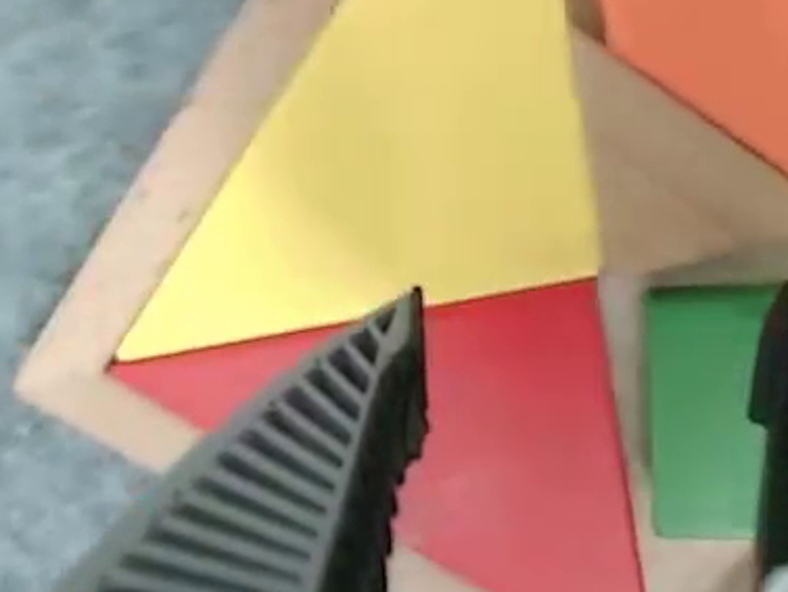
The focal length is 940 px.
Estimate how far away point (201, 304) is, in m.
0.131
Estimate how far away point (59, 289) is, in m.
0.140
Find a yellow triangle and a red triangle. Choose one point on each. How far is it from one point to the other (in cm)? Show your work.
Yellow triangle: at (416, 155), depth ≈ 12.6 cm
Red triangle: at (515, 501), depth ≈ 14.2 cm
Difference across the image ≈ 5.3 cm
Depth difference = 14.2 − 12.6 = 1.6 cm
Distance = √(difference across the image² + depth difference²) = √(5.3² + 1.6²) = 5.5 cm
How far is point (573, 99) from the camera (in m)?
0.125
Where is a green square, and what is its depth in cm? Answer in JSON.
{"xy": [705, 329], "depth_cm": 13.2}
